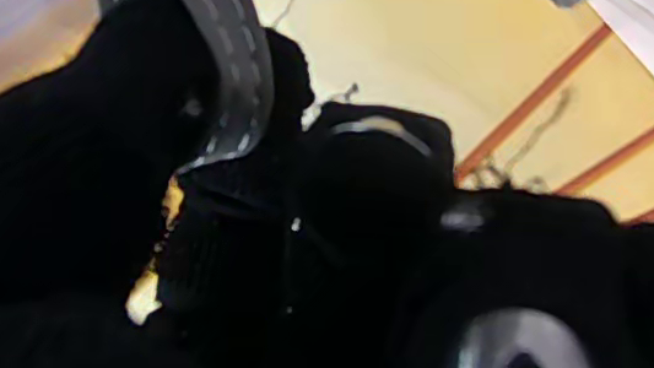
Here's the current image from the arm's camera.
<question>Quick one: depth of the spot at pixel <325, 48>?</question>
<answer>about 0.561 m</answer>
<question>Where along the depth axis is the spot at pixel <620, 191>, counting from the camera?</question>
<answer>about 0.533 m</answer>
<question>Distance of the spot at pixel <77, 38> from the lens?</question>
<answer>about 0.590 m</answer>
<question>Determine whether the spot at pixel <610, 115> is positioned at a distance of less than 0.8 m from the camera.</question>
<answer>yes</answer>
